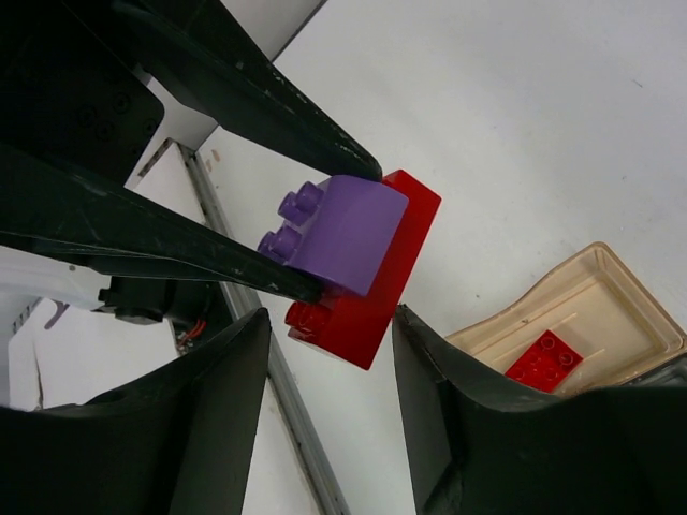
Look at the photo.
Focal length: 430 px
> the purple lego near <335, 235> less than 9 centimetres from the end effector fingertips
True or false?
true
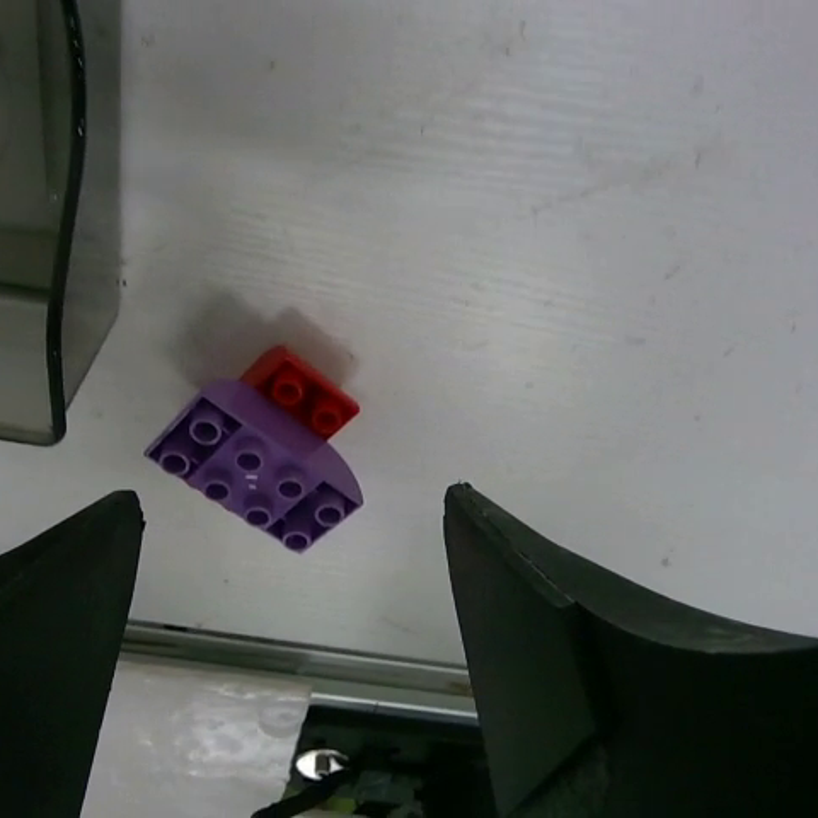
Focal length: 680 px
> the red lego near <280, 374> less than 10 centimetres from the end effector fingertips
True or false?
true
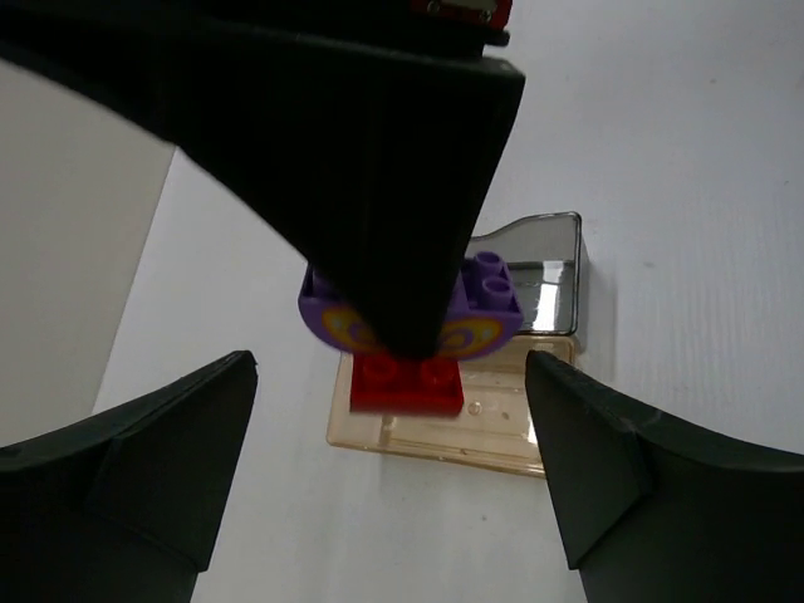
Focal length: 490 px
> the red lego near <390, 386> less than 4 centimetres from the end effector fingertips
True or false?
true
